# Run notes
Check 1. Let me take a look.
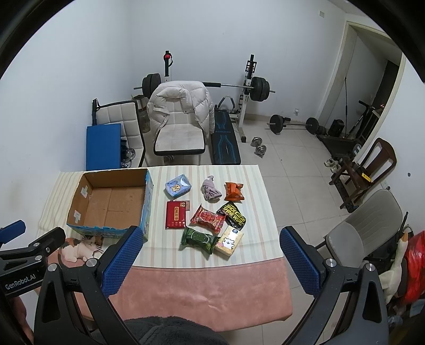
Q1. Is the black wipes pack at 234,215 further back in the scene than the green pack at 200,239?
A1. Yes

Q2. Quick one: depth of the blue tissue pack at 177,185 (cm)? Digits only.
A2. 67.8

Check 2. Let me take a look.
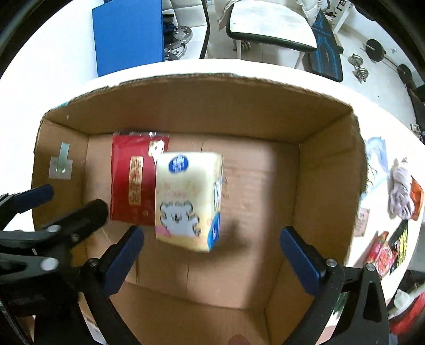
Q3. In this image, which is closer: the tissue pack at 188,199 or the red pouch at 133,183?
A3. tissue pack

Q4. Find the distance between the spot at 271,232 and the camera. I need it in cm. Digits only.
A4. 20.2

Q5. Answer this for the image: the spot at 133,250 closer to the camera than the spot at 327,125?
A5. Yes

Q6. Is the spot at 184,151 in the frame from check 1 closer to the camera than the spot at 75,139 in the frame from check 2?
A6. No

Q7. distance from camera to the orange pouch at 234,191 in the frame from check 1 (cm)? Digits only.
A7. 66.3

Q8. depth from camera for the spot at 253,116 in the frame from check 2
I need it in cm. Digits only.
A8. 14.5

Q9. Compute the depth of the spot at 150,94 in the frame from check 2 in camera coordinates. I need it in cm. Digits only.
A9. 11.6

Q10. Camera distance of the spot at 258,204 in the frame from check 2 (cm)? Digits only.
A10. 20.4

